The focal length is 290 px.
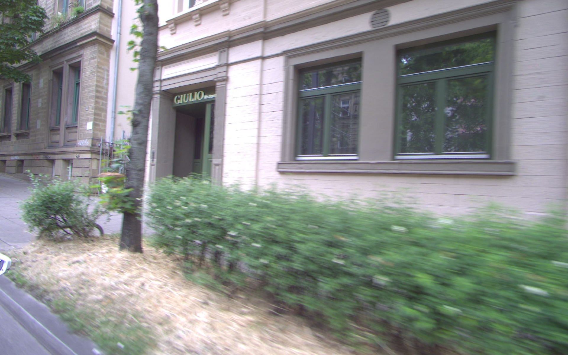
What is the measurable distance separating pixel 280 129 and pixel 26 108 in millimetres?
14121

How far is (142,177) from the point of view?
12.4 feet

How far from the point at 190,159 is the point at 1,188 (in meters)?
6.76

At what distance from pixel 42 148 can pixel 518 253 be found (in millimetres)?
14923

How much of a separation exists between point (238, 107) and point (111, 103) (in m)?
6.39

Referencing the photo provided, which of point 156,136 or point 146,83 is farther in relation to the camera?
point 156,136

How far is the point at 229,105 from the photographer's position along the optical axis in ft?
21.6

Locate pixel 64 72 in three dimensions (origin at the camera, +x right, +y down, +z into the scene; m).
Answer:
(-8.21, -4.02, 10.83)

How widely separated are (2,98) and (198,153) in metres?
12.6

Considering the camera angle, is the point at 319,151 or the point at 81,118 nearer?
the point at 319,151

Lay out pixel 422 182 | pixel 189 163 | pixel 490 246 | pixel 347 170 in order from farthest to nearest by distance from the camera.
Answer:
pixel 189 163 > pixel 347 170 > pixel 422 182 > pixel 490 246

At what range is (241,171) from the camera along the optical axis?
20.8 feet

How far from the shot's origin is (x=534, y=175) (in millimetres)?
3848

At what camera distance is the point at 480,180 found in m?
4.16

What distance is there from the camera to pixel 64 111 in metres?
10.8

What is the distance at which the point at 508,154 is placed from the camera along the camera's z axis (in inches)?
155

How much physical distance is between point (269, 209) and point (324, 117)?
3766 mm

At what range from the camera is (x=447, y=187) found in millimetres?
4362

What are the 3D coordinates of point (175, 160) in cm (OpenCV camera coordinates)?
(-324, -71, 862)

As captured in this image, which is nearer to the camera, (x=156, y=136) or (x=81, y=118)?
(x=156, y=136)

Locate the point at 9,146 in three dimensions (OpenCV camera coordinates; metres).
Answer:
(-12.87, -1.73, 13.61)

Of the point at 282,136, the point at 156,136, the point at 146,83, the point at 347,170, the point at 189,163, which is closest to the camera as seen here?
the point at 146,83

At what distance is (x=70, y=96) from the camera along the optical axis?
10.9 metres
